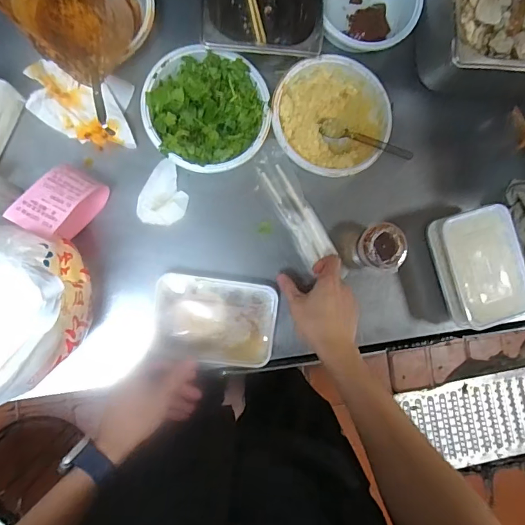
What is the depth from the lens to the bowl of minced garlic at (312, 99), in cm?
61.6
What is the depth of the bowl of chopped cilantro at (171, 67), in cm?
58.6
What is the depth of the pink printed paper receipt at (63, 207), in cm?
53.1
